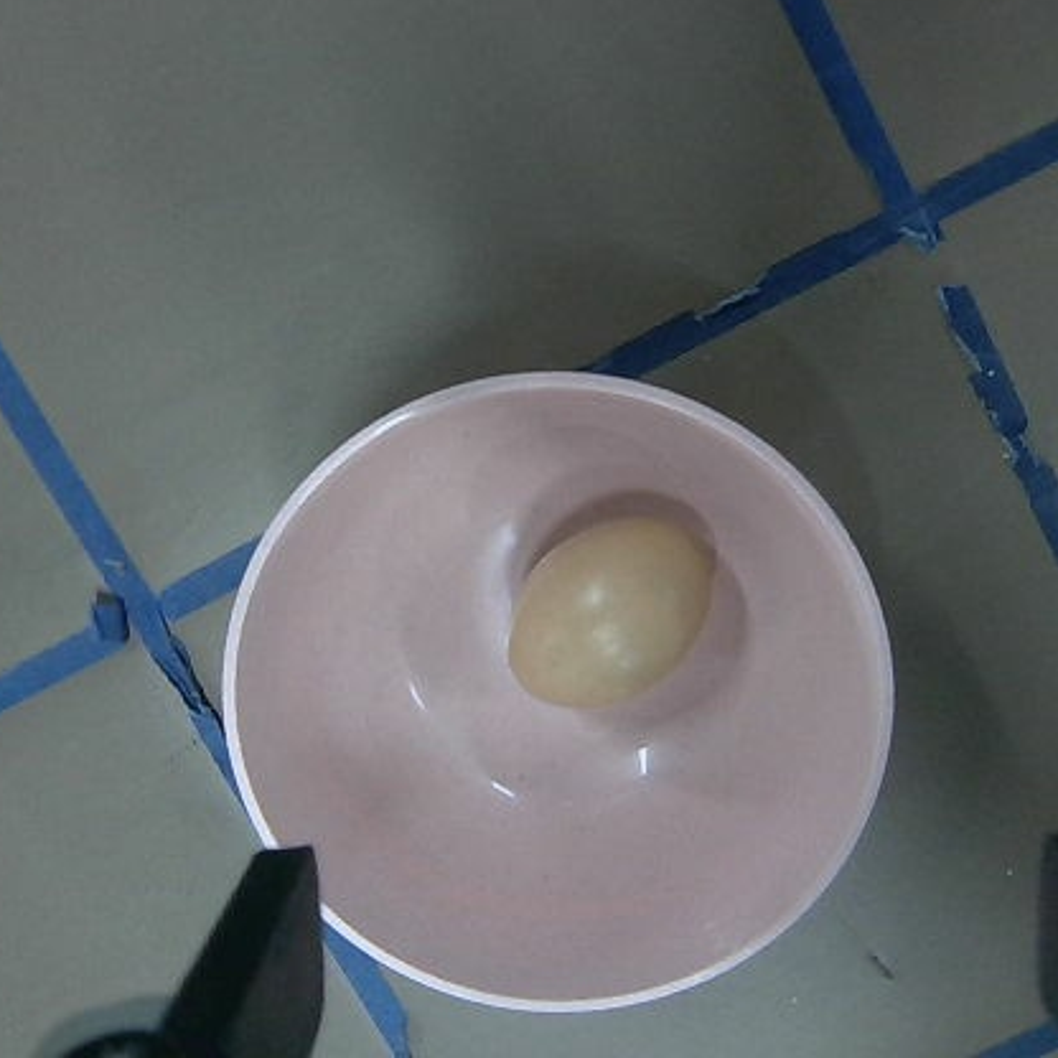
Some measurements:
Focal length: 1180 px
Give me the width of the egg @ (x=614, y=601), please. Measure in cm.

4.7 centimetres.

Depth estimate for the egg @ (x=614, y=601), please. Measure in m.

0.289 metres.

